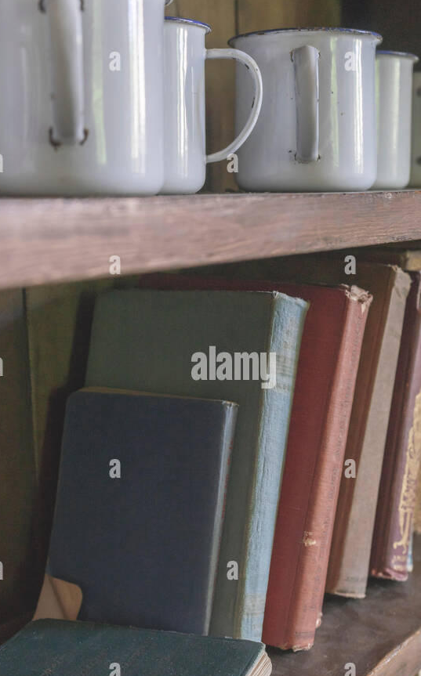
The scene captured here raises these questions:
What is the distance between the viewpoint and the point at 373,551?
0.92 metres

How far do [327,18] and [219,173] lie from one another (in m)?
0.33

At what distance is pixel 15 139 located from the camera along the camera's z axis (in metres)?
0.54

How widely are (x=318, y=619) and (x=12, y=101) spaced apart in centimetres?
52

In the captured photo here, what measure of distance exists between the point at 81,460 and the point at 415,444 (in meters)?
0.37

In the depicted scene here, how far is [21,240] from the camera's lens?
457 millimetres

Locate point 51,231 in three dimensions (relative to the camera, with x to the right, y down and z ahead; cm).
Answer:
(-8, -6, 48)

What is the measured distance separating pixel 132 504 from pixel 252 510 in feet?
0.34

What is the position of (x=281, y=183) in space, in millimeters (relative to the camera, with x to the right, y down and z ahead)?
(59, -129, 756)

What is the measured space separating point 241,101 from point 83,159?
1.03ft

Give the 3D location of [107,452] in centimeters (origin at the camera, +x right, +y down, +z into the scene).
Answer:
(-9, 10, 76)

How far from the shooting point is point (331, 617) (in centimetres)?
86

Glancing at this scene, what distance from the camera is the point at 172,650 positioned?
0.67 m

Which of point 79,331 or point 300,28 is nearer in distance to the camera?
point 300,28

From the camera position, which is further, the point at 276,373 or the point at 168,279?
the point at 168,279

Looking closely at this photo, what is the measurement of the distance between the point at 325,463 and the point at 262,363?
110 millimetres

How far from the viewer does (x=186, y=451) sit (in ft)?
2.39

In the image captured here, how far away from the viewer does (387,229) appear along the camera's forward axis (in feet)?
2.57

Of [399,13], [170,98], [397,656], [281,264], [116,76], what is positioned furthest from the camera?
[399,13]

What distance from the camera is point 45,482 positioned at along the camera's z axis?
86 centimetres

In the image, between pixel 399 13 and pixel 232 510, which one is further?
pixel 399 13

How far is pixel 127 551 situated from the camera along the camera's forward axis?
0.74 m

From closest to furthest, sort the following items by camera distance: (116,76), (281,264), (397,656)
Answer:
(116,76) < (397,656) < (281,264)
